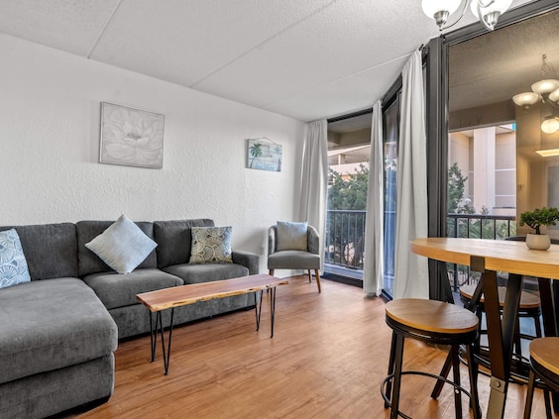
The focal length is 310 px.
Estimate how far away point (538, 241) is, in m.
1.31
